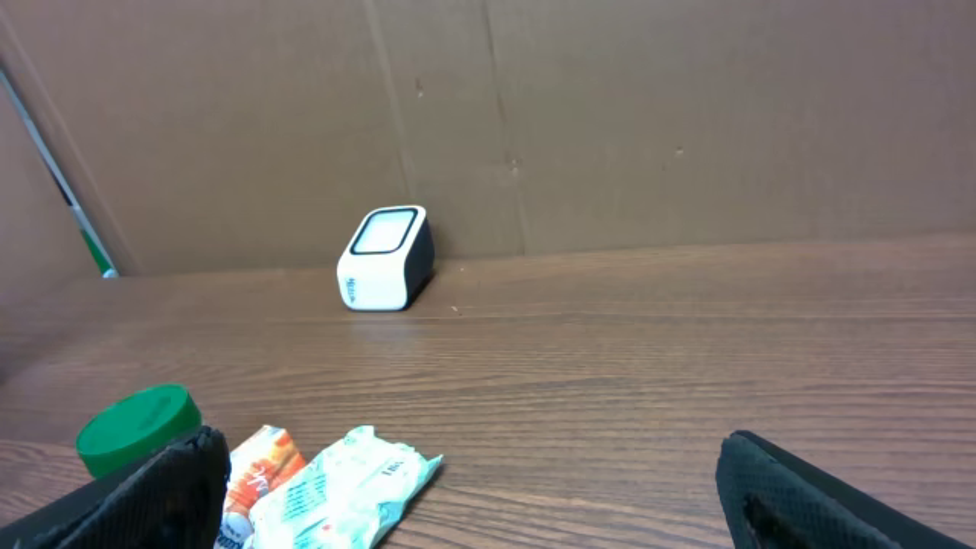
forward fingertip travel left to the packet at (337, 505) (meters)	0.14
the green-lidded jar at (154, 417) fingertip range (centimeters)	31
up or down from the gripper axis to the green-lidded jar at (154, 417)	down
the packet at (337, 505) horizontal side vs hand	left
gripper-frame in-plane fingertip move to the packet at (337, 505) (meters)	left 0.09, down 0.18
